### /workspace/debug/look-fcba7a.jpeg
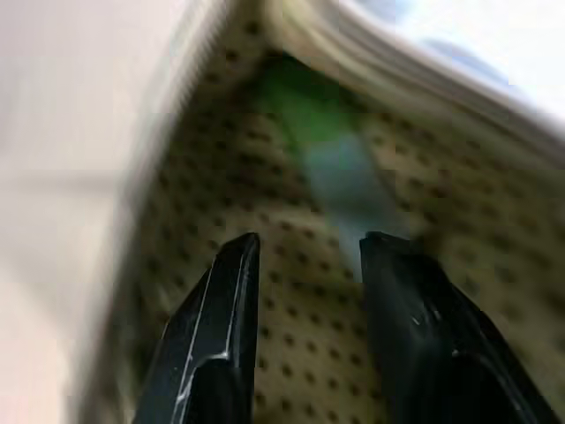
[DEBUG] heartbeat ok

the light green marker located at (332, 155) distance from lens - 4.4 inches
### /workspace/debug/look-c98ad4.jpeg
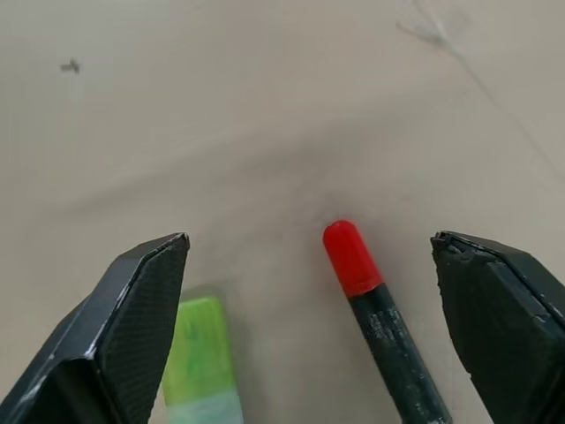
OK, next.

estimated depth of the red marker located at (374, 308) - 4.8 inches
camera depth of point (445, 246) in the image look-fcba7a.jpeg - 4.2 inches
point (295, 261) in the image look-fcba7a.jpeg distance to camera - 4.6 inches
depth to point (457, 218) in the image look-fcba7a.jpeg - 4.2 inches
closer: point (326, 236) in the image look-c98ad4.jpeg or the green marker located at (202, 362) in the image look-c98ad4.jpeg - the green marker located at (202, 362) in the image look-c98ad4.jpeg
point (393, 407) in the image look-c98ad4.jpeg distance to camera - 4.7 inches
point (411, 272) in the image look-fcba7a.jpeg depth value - 2.8 inches
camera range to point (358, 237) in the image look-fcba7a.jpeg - 4.5 inches
